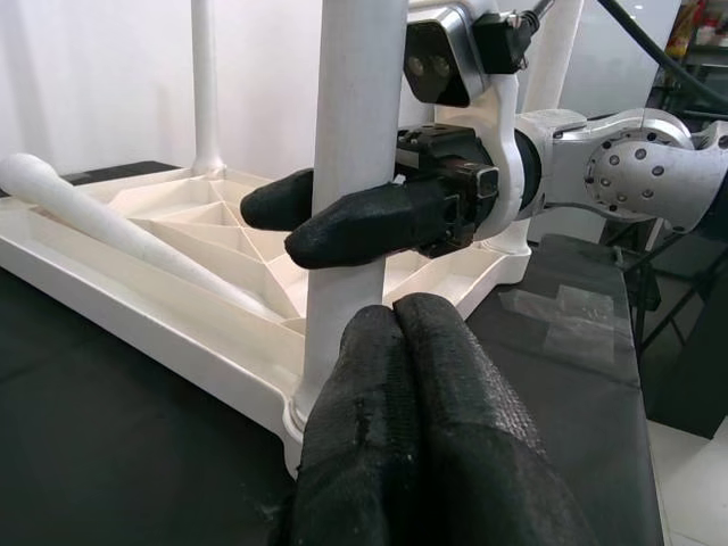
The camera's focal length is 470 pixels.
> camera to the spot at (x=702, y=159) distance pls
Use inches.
approximately 8.6 inches
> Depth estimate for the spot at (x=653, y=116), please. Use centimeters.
approximately 22.7 centimeters
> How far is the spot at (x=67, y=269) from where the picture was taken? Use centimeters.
approximately 37.4 centimeters
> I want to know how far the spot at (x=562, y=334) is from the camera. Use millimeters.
approximately 406 millimeters
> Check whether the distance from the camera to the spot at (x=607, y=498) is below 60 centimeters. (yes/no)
yes
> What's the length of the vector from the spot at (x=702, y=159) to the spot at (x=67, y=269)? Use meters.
approximately 0.432 meters
